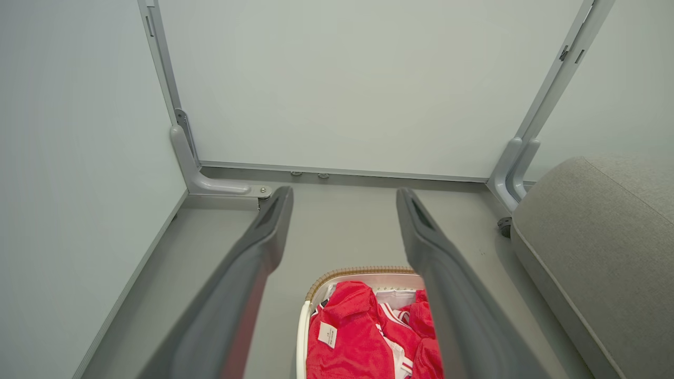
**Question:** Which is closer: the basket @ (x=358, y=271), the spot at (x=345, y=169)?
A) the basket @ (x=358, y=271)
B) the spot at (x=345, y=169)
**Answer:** A

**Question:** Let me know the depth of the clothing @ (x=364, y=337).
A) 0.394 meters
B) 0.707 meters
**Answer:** A

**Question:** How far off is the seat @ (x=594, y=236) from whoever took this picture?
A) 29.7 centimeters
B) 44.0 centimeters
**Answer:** B

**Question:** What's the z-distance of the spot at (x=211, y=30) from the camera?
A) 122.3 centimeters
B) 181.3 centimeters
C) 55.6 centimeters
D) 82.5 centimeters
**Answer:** C

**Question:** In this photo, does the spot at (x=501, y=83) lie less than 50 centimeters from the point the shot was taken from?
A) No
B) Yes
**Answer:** A

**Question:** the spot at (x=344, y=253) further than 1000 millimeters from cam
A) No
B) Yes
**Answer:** A

